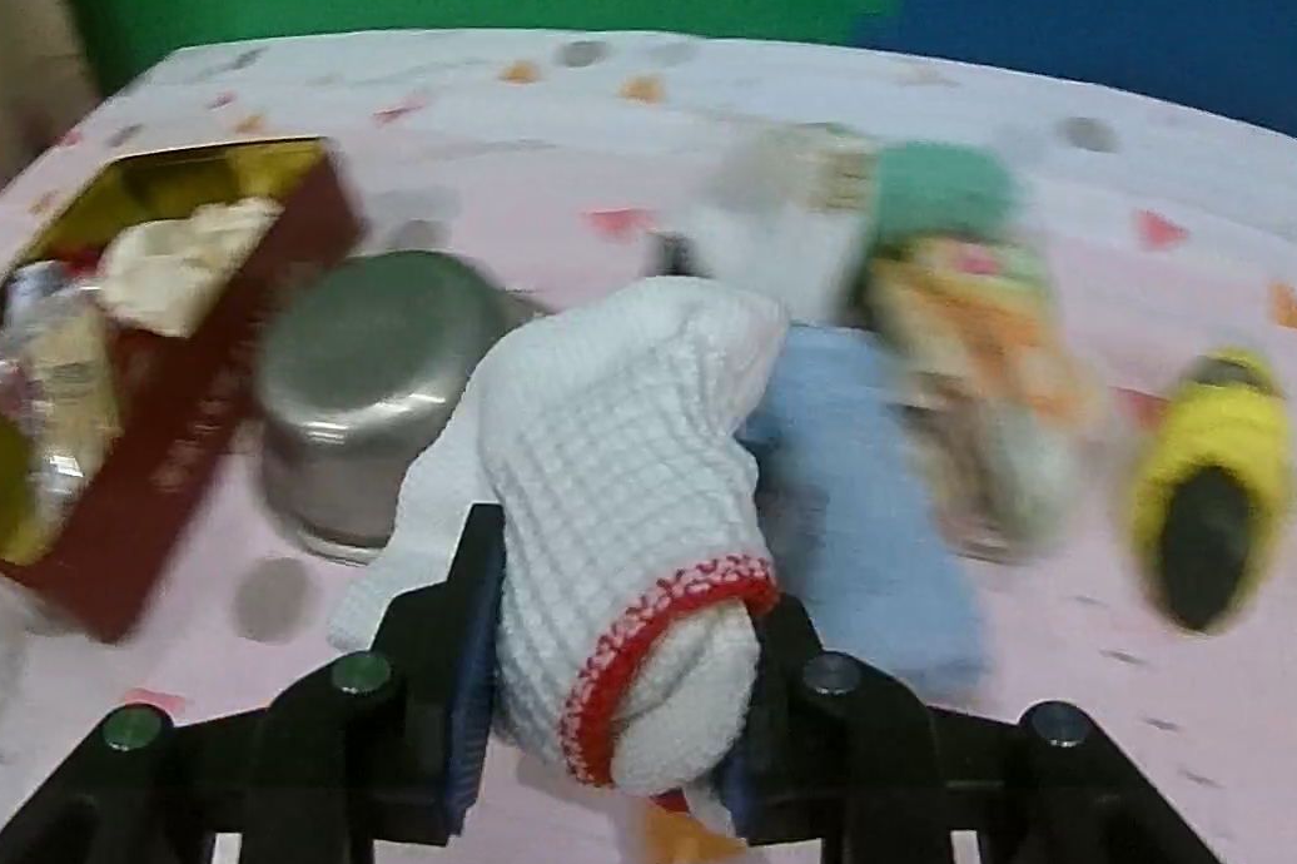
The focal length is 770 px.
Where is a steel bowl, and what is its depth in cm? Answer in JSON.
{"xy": [366, 367], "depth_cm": 23.8}
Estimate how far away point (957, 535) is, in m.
0.19
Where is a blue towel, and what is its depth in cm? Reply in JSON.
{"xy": [845, 509], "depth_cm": 17.1}
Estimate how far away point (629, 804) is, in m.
0.17
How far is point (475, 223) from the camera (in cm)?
35.0
